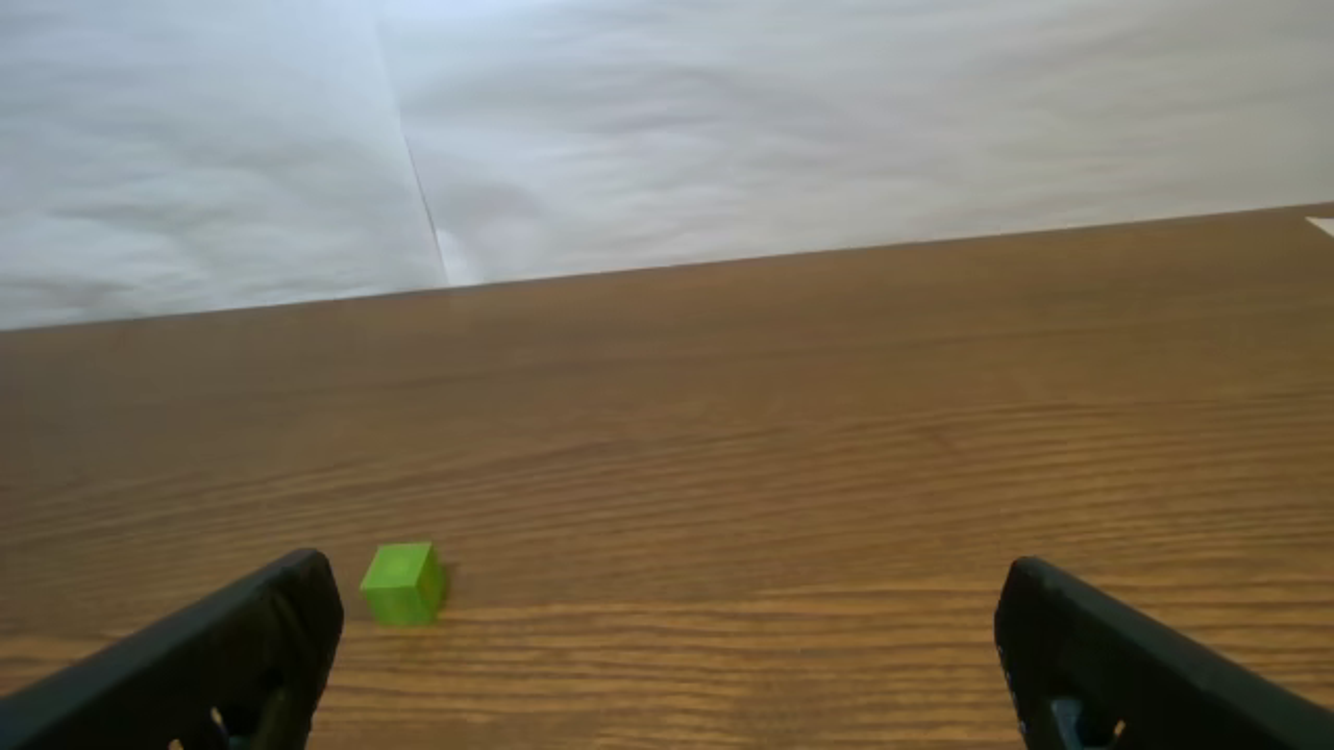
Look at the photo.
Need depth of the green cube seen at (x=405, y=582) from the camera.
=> 12.3 in
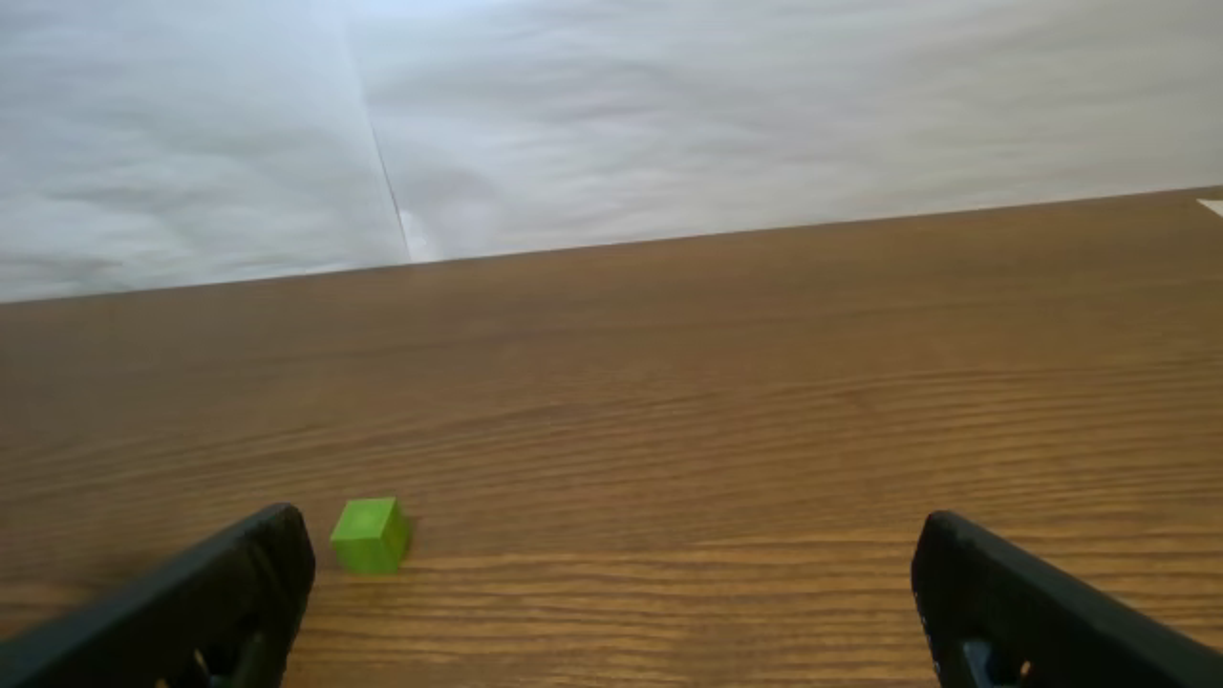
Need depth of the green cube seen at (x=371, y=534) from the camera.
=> 12.4 in
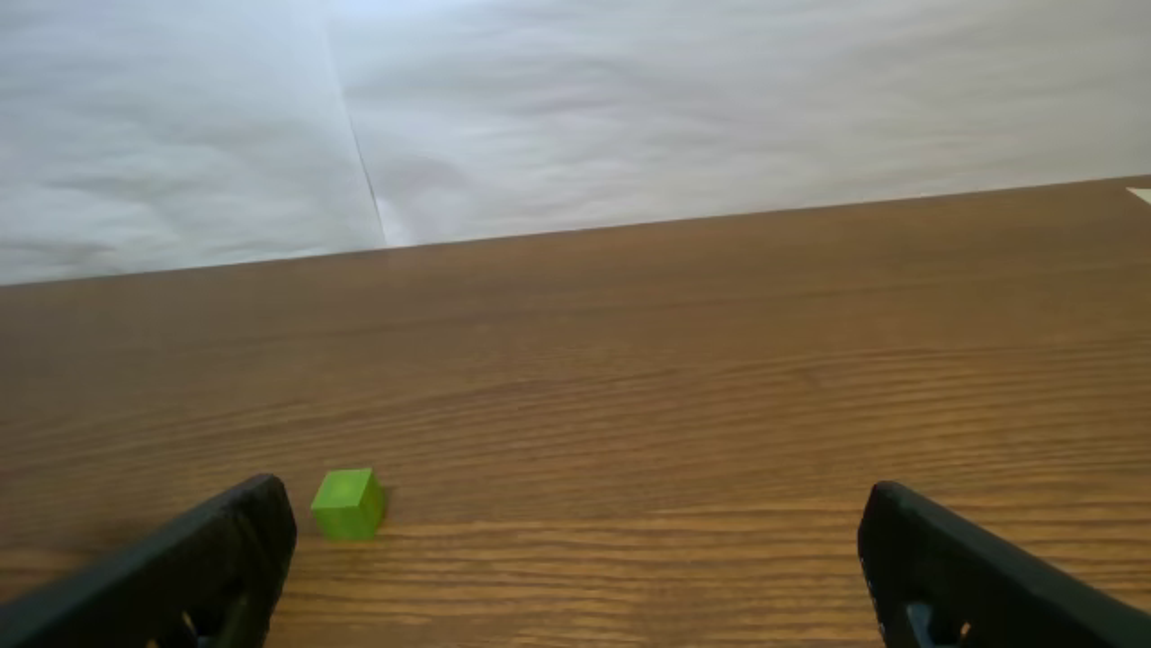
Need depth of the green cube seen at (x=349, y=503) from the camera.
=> 12.4 in
